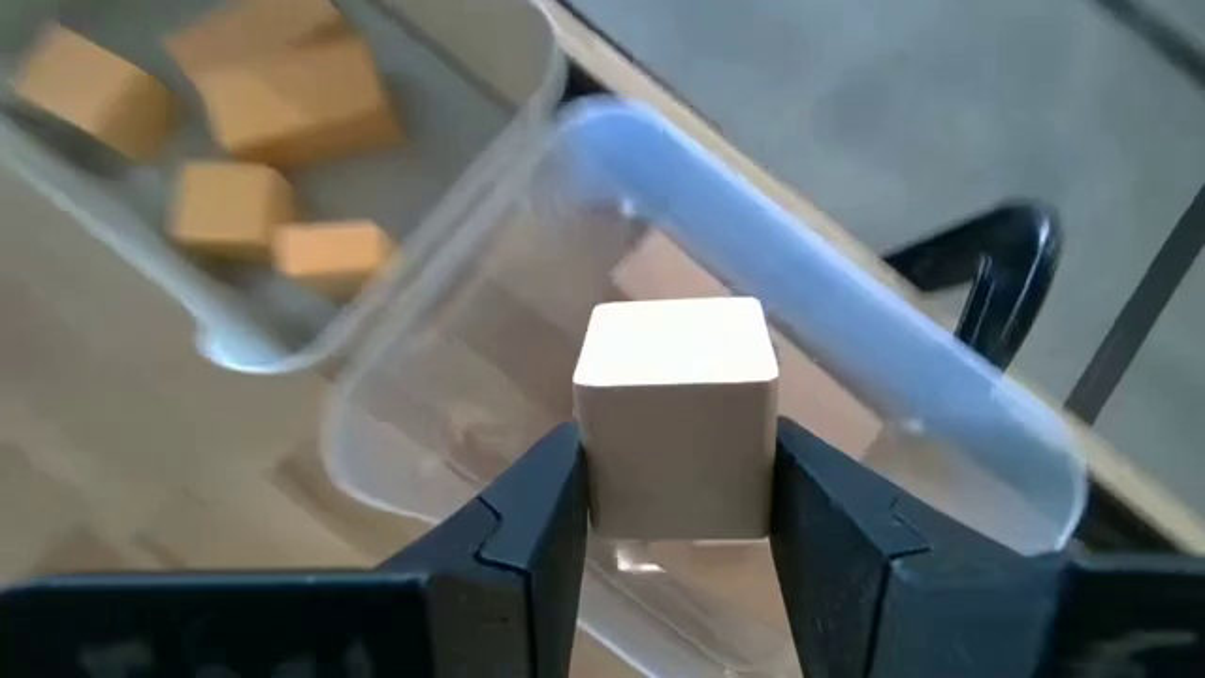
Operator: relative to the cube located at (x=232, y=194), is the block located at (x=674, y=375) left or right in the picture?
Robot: right
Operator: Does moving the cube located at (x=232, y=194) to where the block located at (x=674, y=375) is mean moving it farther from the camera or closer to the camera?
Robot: closer
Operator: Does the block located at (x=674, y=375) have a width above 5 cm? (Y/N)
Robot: N
